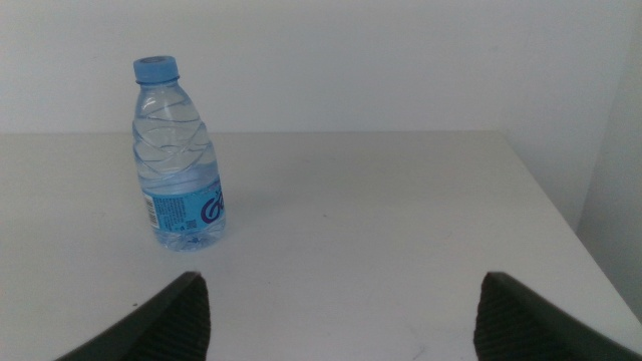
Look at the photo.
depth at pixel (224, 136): 63.9 cm
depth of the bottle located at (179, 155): 36.4 cm
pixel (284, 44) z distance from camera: 59.6 cm
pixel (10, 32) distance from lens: 60.8 cm
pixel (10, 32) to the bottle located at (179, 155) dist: 42.7 cm
